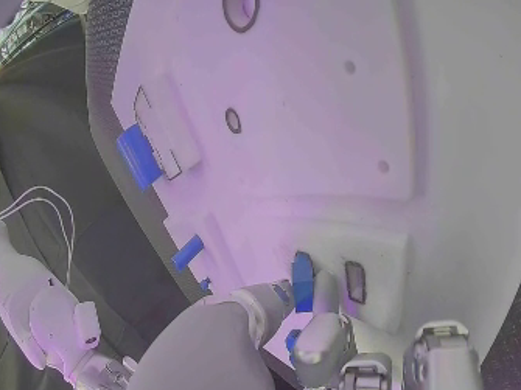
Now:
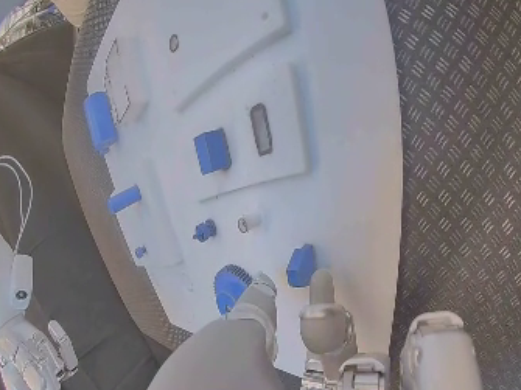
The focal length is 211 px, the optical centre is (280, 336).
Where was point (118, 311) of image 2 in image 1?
[168, 280]
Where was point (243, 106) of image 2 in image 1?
[337, 249]
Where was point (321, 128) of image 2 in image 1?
[419, 304]
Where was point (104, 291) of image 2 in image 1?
[153, 263]
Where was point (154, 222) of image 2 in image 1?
[220, 270]
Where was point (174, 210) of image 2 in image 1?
[243, 267]
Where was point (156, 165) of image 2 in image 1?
[218, 223]
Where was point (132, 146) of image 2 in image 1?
[185, 190]
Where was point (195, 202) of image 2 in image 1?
[269, 276]
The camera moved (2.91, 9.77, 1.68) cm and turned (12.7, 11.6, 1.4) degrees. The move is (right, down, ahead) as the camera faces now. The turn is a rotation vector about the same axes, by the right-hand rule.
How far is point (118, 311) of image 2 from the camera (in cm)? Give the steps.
Match in image 1: (168, 280)
Lens distortion: too large to triangulate
Depth ≈ 93.3 cm
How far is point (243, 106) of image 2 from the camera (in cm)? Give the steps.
Match in image 1: (337, 249)
Lens distortion: too large to triangulate
Depth ≈ 9.7 cm
